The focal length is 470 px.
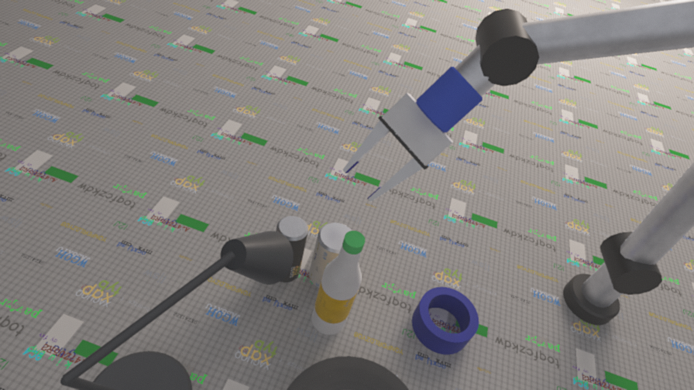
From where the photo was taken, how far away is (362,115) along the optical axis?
125.1 centimetres

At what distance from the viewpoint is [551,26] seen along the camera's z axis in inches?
24.83

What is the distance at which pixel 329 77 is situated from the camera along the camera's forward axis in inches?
52.94

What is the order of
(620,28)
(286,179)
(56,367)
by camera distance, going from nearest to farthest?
(620,28)
(56,367)
(286,179)

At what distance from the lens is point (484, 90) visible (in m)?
0.690

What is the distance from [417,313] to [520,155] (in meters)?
0.636

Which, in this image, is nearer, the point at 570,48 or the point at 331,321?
the point at 570,48

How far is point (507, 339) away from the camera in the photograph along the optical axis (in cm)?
86.6

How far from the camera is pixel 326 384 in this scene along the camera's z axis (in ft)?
2.419

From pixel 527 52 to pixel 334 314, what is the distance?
18.99 inches

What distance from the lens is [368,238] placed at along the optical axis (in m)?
0.966

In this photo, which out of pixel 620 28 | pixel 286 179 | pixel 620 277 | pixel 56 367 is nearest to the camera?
pixel 620 28

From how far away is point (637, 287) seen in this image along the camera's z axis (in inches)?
32.96

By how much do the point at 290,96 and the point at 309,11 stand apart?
0.506 meters

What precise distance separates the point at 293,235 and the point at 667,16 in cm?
58.6

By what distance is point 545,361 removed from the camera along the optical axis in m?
0.849

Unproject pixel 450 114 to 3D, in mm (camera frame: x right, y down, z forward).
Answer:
(153, -118, 694)

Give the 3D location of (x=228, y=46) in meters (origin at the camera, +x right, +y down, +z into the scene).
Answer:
(-0.341, -0.431, 1.358)

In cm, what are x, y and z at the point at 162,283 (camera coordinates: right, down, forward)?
(-31.9, 15.3, 81.1)

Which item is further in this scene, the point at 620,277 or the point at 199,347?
the point at 620,277

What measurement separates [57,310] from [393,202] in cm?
66.3

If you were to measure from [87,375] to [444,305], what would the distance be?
596 mm

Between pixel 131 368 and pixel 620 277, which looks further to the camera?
pixel 620 277
